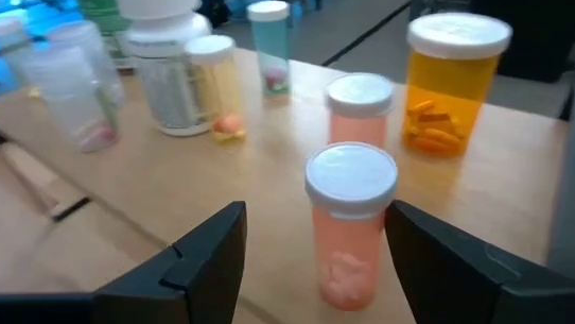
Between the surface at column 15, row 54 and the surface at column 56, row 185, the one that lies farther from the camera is the surface at column 56, row 185.
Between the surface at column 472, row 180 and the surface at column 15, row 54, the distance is thirty-three centimetres.
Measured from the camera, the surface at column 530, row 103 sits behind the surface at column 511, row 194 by one hundred seventy-four centimetres.
